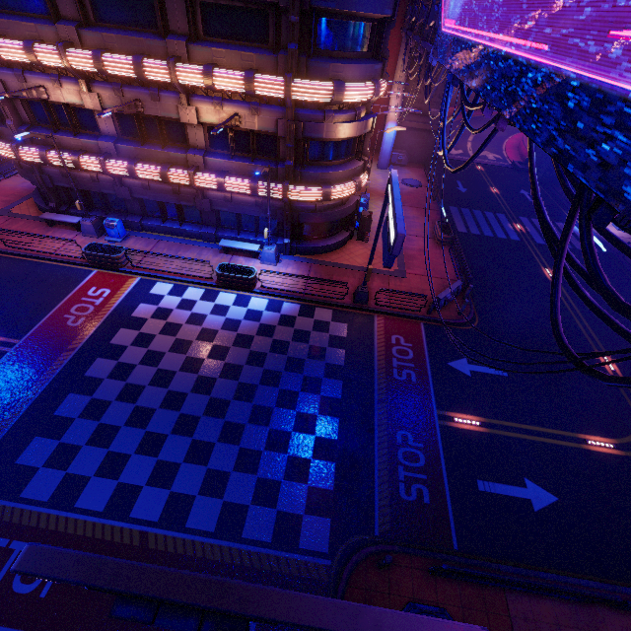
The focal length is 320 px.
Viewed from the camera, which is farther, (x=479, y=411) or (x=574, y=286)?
(x=479, y=411)

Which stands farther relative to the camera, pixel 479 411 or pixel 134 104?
pixel 134 104

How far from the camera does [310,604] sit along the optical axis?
3451mm

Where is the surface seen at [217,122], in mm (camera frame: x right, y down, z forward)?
(-4951, -9727, 15922)

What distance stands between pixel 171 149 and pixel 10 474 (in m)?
16.1

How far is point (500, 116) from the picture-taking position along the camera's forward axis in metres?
6.19

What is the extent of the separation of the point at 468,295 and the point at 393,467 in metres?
12.1

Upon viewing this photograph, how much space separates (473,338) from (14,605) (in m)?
19.8

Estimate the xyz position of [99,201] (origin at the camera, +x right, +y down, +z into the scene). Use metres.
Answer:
(-14.28, -7.51, 20.81)

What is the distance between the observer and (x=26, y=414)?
12.0 meters

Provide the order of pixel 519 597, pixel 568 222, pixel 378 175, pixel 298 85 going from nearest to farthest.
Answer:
pixel 568 222
pixel 519 597
pixel 298 85
pixel 378 175

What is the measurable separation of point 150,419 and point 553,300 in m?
13.3

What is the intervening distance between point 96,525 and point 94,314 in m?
9.92

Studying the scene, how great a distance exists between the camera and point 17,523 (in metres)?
9.67

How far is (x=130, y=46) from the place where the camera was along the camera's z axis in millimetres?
14234

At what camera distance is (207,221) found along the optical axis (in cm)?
2042

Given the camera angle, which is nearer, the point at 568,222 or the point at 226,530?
the point at 568,222

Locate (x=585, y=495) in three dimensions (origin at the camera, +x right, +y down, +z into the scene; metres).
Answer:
(10.08, 6.72, 11.79)

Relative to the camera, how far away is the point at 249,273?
17.8 meters

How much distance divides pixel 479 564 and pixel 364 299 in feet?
39.2

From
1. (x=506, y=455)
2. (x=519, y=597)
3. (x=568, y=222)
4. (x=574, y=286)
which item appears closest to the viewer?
(x=568, y=222)

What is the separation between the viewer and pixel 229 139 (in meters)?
16.5

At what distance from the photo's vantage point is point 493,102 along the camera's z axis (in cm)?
643
